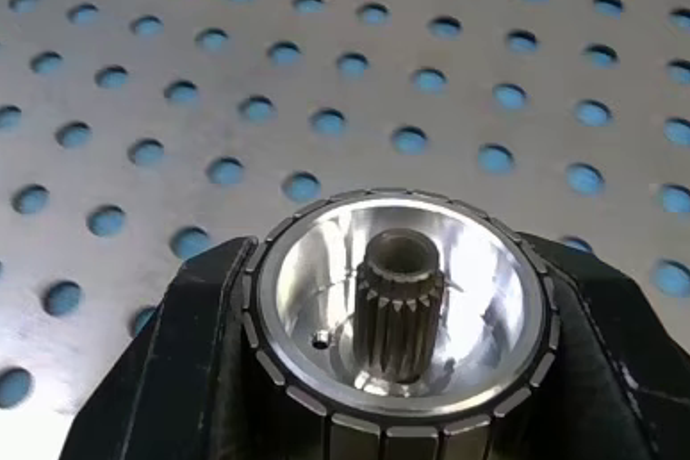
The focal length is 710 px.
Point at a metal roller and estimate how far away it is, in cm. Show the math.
Location: (396, 353)
Opposite edges: (250, 359), (551, 359)
Apparent size = 551 - 250 = 301 px
Actual size ≈ 3.2 cm
Distance = focal length × actual size / apparent size = 710 × 3.2 / 301 = 7.5 cm
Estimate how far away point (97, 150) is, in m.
0.14
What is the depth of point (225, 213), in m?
0.13
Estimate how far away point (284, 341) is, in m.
0.08
